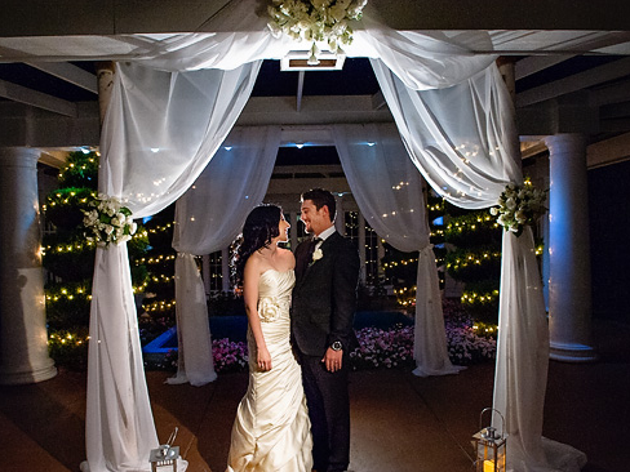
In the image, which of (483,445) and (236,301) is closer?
(483,445)

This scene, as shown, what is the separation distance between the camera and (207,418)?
14.2 feet

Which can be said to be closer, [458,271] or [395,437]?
[395,437]

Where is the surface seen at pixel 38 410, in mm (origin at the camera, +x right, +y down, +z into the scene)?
(-2791, 1765, 4641)

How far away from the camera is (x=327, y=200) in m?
2.99

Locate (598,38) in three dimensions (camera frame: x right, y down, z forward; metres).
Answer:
(1.85, -1.29, 3.26)

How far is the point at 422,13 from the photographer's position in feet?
10.4

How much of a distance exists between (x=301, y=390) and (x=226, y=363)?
3342 millimetres

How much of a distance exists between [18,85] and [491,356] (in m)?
6.42

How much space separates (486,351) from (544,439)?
303 cm

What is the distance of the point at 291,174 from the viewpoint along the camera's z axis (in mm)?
12179

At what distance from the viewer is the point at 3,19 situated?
3039 mm

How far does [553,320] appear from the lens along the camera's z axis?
6.20m

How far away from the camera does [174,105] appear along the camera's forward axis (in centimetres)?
316

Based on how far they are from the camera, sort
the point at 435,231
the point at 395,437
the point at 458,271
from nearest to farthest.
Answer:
the point at 395,437
the point at 458,271
the point at 435,231

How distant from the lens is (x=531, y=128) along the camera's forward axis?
6.13 metres

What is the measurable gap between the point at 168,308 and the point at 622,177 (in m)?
8.96

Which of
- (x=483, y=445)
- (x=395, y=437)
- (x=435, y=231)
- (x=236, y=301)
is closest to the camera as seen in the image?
(x=483, y=445)

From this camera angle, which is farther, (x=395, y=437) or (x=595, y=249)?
(x=595, y=249)

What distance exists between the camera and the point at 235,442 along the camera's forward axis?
115 inches

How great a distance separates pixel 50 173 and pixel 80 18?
847 cm

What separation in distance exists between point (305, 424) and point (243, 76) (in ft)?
7.43

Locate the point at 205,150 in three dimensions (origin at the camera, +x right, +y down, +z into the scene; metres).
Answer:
(-0.72, -0.56, 3.18)
